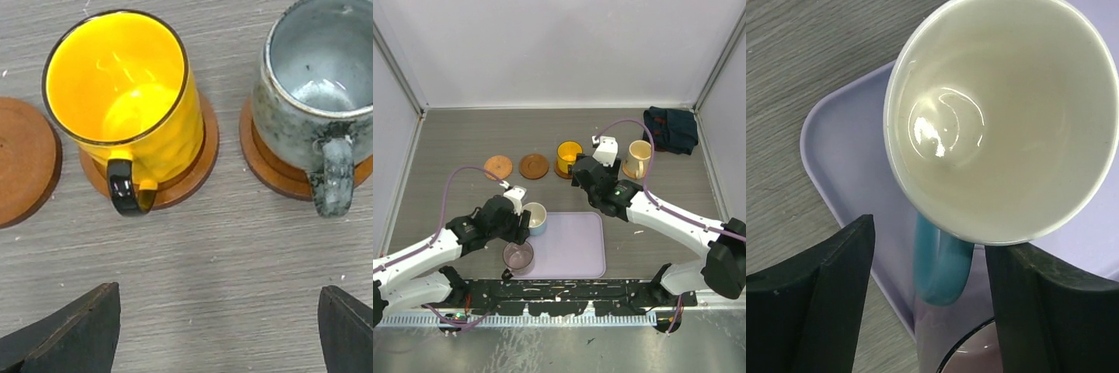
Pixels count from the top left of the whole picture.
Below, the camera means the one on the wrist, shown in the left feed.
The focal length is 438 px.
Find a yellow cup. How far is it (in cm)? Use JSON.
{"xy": [124, 93], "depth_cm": 32.9}
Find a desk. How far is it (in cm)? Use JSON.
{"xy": [230, 260], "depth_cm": 32.0}
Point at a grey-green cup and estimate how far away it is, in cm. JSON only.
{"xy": [330, 77], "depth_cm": 31.4}
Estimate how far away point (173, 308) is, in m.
0.317
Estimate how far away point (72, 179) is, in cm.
34.5
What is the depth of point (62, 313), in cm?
11.3
